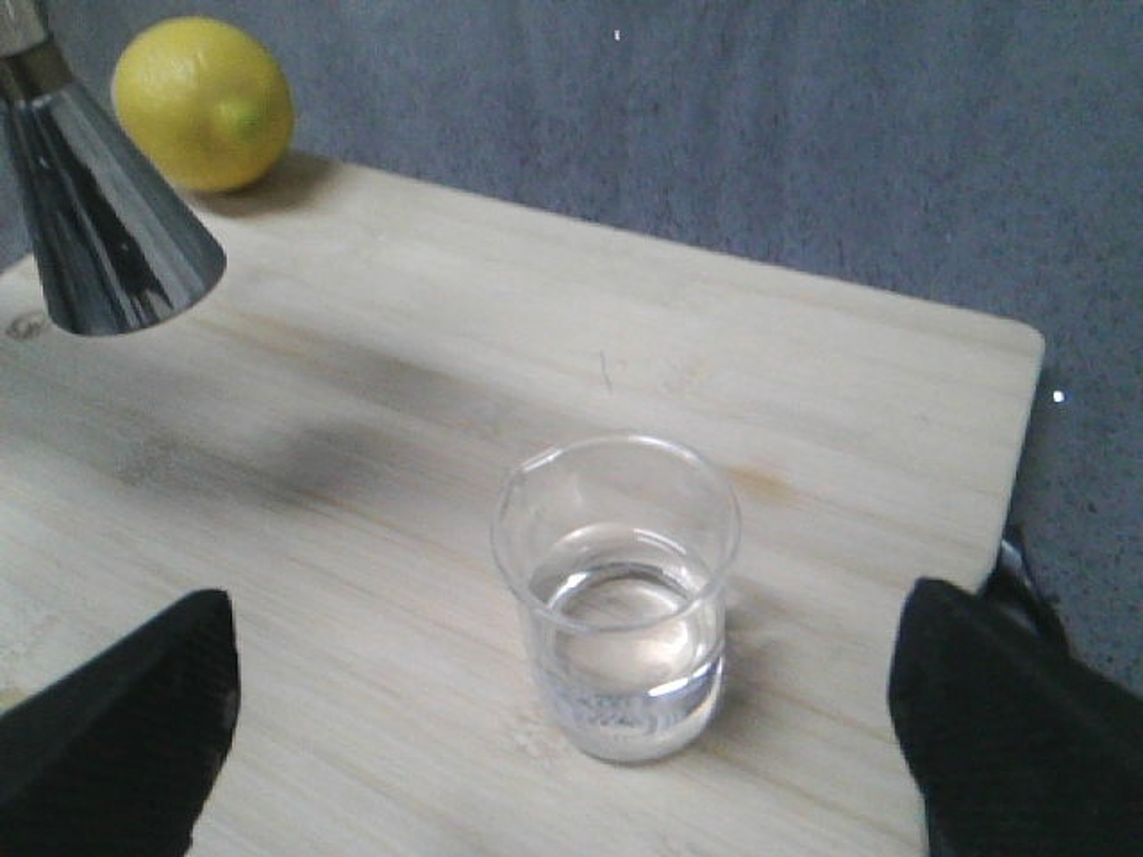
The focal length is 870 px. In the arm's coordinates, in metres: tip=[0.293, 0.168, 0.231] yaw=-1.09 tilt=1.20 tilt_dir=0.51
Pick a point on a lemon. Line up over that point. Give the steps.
Lemon: pixel (200, 93)
Where the gripper would land: below the image
Error right in the image ≈ -0.139 m
Error up in the image ≈ 0.267 m
Image right, in the arm's axes = (cos(yaw), sin(yaw)) = (cos(-1.09), sin(-1.09)) = (0.462, -0.887)
Image up, in the arm's axes = (-sin(yaw), cos(yaw)) = (0.887, 0.462)
Move = error right × image right + error up × image up = -0.139 × (0.462, -0.887) + 0.267 × (0.887, 0.462) = (0.173, 0.247) m
Target = tip + move = (0.293, 0.168) + (0.173, 0.247) = (0.466, 0.415) m
Length of the move = √(0.173² + 0.247²) = 0.302 m
Lined up already (within 0.02 m)? 0.302 ≥ 0.02, so no
